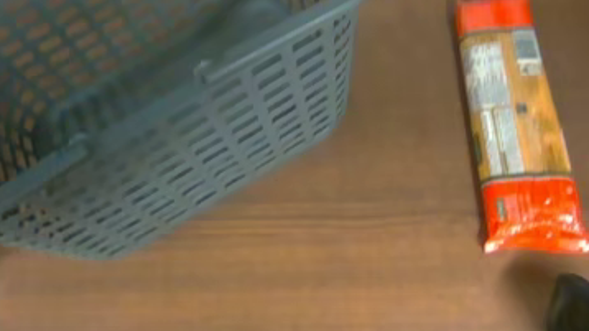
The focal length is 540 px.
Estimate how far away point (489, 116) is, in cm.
57.6
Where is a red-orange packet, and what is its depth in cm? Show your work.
Location: (533, 216)
Endpoints: (472, 133), (559, 122)
Size in the image = √((559 - 472)² + (133 - 122)²) = 88 px
Actual size ≈ 8.9 cm
Distance from the camera = focal length × actual size / size in the image = 540 × 8.9 / 88 = 54.6 cm
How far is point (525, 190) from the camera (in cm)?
52.9
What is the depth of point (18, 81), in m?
0.627
